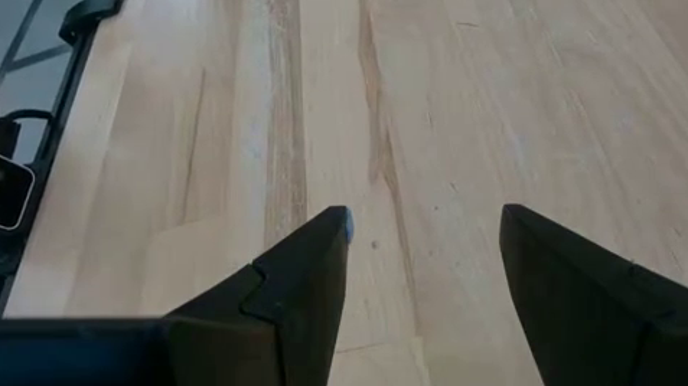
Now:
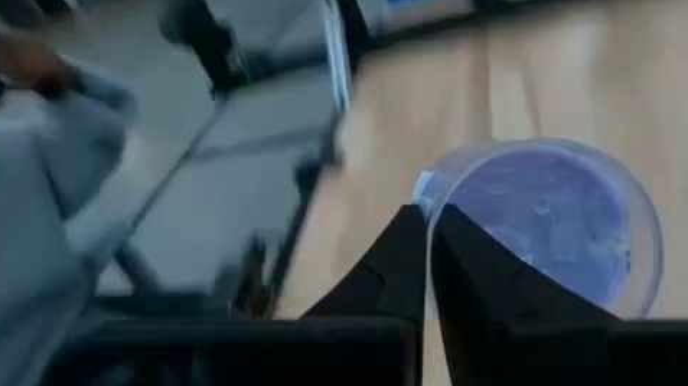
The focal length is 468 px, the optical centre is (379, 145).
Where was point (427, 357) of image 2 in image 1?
[222, 210]
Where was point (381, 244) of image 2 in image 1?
on the gripper
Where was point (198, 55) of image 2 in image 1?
out of view
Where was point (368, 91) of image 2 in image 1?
out of view
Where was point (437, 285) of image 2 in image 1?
on the gripper
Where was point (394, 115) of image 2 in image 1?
out of view
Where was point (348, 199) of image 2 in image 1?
[128, 52]
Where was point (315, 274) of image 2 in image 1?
[89, 147]
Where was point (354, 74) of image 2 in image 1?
out of view
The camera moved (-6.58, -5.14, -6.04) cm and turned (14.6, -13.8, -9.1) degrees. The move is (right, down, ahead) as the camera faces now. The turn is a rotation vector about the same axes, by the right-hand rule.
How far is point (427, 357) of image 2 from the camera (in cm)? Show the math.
In image 1: (222, 210)
Lens distortion: small
With the camera's turn undone = (222, 210) rotated by (-14.6, 13.8, 9.1) degrees = (317, 314)
Parallax in x = 317 - 427 = -110 px
Pixels from centre = 317 - 379 = -62 px
Depth = (focal length * move right - pixels from centre * move ahead) / parallax = (468 * (-6.58) - (-62) * (-6.04)) / (-110) = (-3079.44 - 374.48) / (-110) = -3453.92 / (-110) = 31.4 cm
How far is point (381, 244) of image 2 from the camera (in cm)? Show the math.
In image 1: it moves with the camera, so can't triangulate
Depth ~ 8.3 cm
